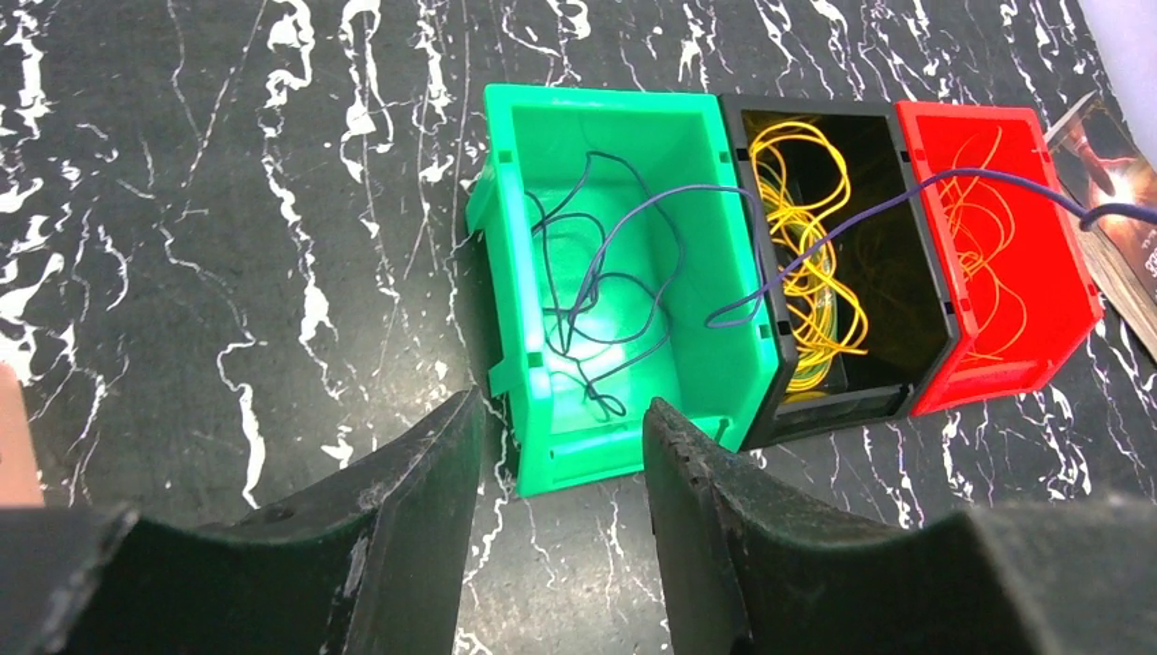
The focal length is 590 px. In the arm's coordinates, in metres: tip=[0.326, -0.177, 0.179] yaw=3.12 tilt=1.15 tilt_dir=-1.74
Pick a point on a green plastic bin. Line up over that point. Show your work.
Green plastic bin: pixel (708, 374)
Spot straight below the gripper: (461, 444)
Error right in the picture ≈ 0.123 m
Error up in the picture ≈ 0.036 m
Picture right, in the arm's axes = (cos(yaw), sin(yaw)) = (cos(3.12), sin(3.12)) = (-1.000, 0.022)
Picture up, in the arm's axes = (-sin(yaw), cos(yaw)) = (-0.022, -1.000)
Move = error right × picture right + error up × picture up = 0.123 × (-1.000, 0.022) + 0.036 × (-0.022, -1.000) = (-0.124, -0.033) m
Goal = tip + move = (0.326, -0.177) + (-0.124, -0.033) = (0.202, -0.210) m
Distance to move = √((-0.124)² + (-0.033)²) = 0.128 m
Lined up before moving (within 0.02 m)? 0.128 ≥ 0.02, so no
